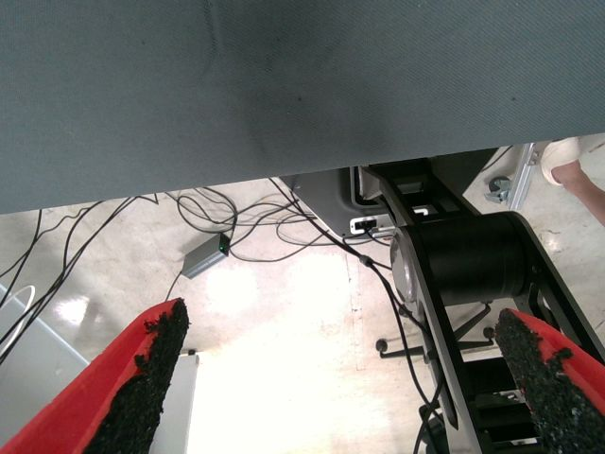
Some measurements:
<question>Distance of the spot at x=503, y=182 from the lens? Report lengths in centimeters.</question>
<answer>123.4cm.</answer>
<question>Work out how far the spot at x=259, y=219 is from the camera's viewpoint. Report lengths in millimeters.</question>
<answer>1332mm.</answer>
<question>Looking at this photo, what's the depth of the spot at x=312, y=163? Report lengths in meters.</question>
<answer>0.195m.</answer>
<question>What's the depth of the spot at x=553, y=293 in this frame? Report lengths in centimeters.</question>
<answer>42.3cm.</answer>
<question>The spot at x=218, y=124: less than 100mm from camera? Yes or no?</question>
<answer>No.</answer>
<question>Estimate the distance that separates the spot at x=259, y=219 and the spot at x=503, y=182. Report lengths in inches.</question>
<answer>33.5in.</answer>
